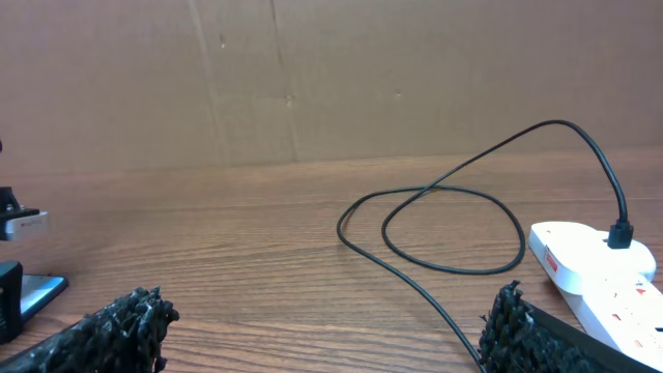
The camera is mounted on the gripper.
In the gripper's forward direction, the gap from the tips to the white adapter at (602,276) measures 140 mm.
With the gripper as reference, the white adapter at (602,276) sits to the right.
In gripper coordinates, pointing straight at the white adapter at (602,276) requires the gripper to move down.
